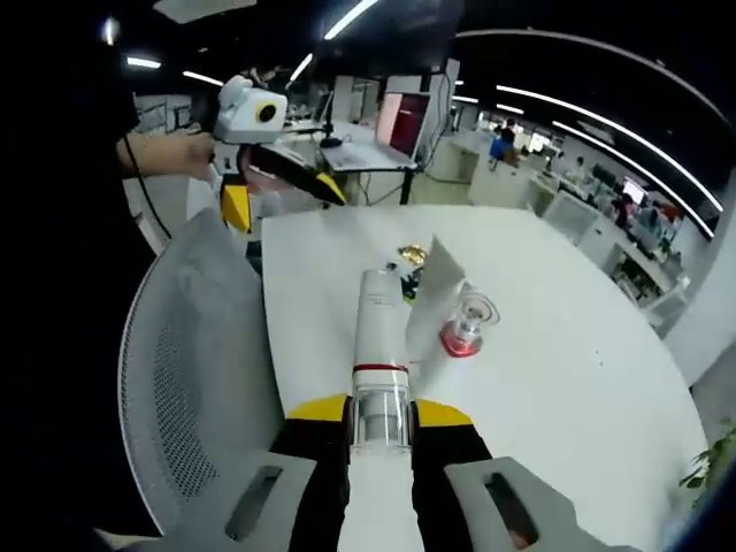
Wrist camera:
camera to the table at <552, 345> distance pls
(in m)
0.395 metres
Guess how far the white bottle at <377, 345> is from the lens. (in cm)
12.1 centimetres
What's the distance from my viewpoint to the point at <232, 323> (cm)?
30.8 centimetres
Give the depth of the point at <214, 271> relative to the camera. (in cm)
29.4 centimetres
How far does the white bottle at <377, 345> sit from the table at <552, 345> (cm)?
44.9 centimetres
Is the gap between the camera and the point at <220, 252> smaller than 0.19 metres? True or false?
false
